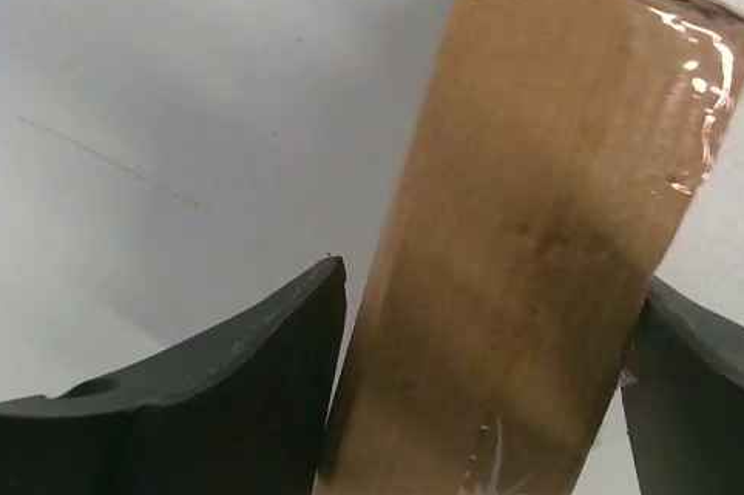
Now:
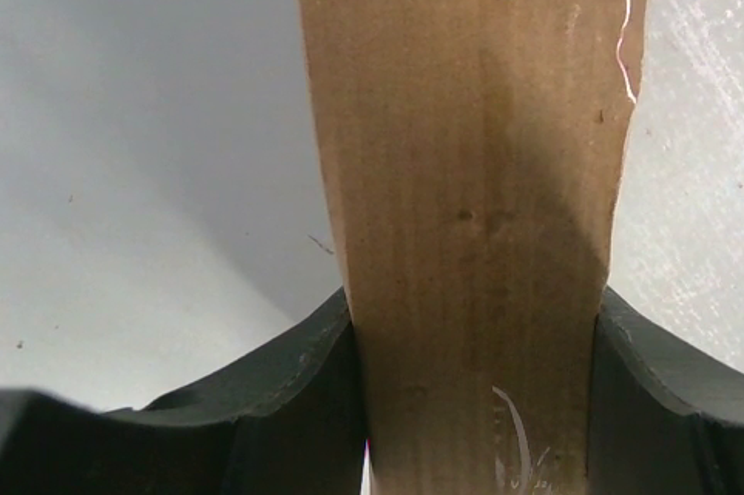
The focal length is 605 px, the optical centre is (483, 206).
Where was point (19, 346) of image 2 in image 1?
hidden
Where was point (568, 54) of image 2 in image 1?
moved
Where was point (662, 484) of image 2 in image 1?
on the gripper
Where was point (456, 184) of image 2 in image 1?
moved
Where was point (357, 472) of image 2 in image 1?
on the gripper
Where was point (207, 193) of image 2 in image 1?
hidden
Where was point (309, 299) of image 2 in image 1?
hidden
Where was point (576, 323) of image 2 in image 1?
on the gripper
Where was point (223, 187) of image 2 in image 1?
hidden
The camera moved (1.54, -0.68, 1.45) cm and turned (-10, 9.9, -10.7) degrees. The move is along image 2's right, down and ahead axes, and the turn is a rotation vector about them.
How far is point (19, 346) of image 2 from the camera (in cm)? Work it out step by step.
In image 1: hidden, so can't triangulate
Depth by eye ≈ 21.5 cm
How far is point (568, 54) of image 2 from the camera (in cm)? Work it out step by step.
In image 1: it moved, so can't triangulate
Depth by eye ≈ 8.6 cm
